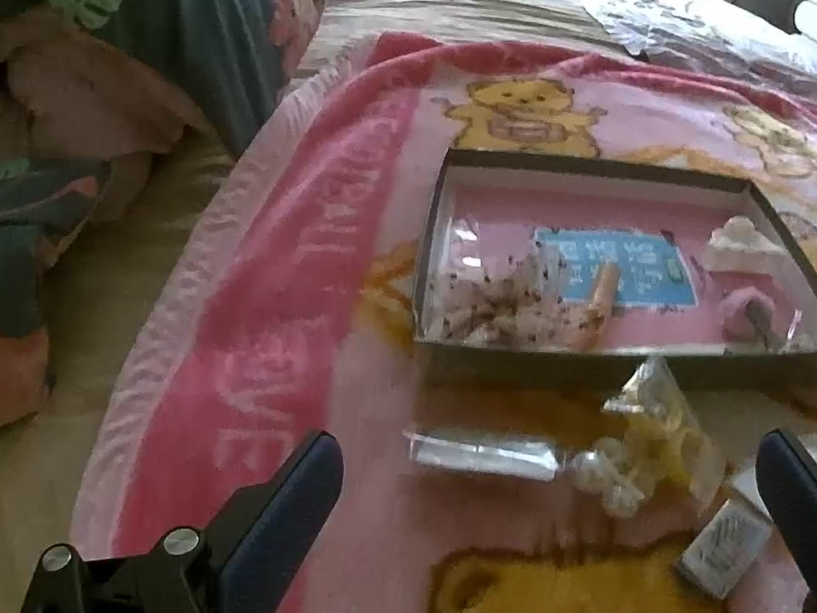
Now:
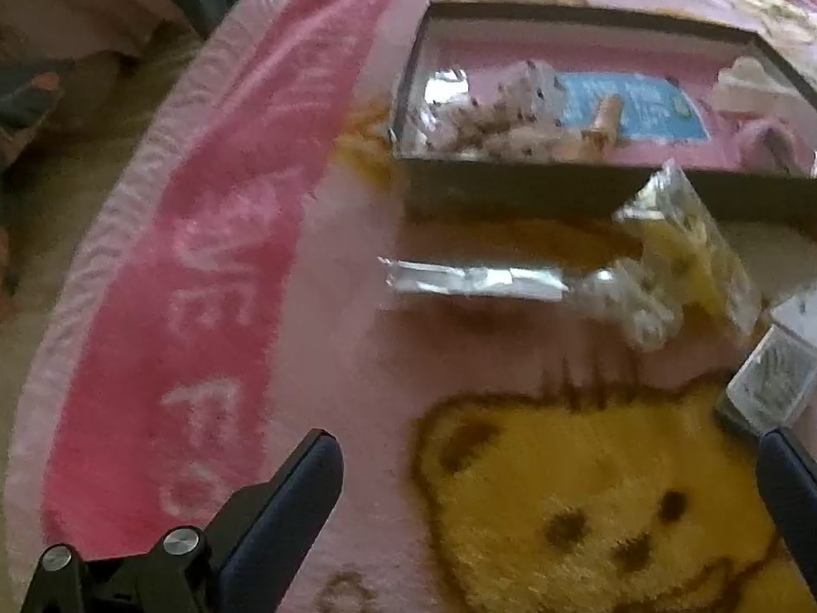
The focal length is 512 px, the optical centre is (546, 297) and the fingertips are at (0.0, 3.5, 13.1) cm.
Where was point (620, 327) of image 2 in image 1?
[601, 498]
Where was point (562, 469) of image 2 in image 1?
[546, 611]
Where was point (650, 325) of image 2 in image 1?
[625, 499]
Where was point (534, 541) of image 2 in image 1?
out of view
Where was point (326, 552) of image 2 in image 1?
out of view
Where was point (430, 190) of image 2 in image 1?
[446, 365]
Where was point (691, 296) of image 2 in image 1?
[661, 473]
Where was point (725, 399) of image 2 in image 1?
[681, 561]
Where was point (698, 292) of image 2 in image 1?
[668, 470]
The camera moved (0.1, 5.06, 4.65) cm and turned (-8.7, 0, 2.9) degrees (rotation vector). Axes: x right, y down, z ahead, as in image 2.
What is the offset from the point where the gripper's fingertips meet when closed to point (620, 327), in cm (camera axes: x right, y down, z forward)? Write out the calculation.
In image 1: (601, 498)
Lens distortion: too large to triangulate
Estimated depth ≈ 22.3 cm
Right of the camera = (x - centre x) · depth / focal length = (620 - 546) · 22.3 / 512 = 3.2 cm
Down from the camera = (y - centre y) · depth / focal length = (327 - 297) · 22.3 / 512 = 1.3 cm
Offset = (right, down, depth) - fingertips = (3.2, 1.3, 22.3) - (0.0, 3.5, 13.1) = (3.2, -2.2, 9.2) cm
Between the fingers? no
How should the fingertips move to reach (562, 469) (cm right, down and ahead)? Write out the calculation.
In image 1: (546, 611)
Lens distortion: too large to triangulate
Estimated depth ≈ 17.9 cm
Right of the camera ≈ 0.6 cm
Down from the camera ≈ 6.3 cm
Offset = (right, down, depth) - fingertips = (0.6, 6.3, 17.9) - (0.0, 3.5, 13.1) = (0.6, 2.8, 4.8) cm
Between the fingers? no
